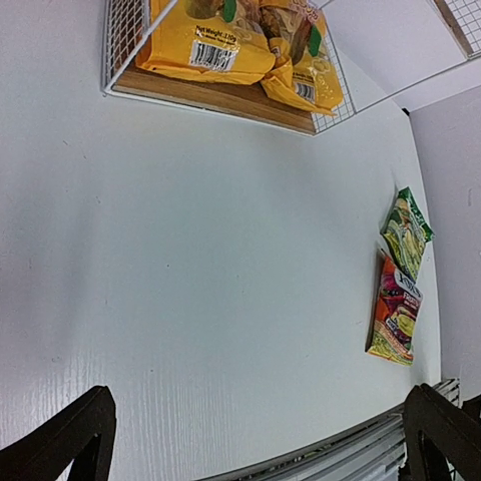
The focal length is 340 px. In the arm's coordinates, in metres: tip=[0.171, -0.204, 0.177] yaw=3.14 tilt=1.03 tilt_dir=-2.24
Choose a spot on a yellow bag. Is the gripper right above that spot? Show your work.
Yellow bag: pixel (208, 40)
Where the gripper would land: (83, 358)
Offset right in the picture ~ 0.037 m
Offset up in the picture ~ 0.257 m
Picture right, in the arm's axes = (cos(yaw), sin(yaw)) = (cos(3.14), sin(3.14)) = (-1.000, 0.002)
Picture up, in the arm's axes = (-sin(yaw), cos(yaw)) = (-0.002, -1.000)
Move = offset right * picture right + offset up * picture up = 0.037 * (-1.000, 0.002) + 0.257 * (-0.002, -1.000) = (-0.038, -0.257) m
Goal = tip + move = (0.171, -0.204) + (-0.038, -0.257) = (0.133, -0.461) m
Distance to move = sqrt((-0.038)**2 + (-0.257)**2) = 0.260 m
Lined up (within 0.02 m)? 0.260 >= 0.02, so no
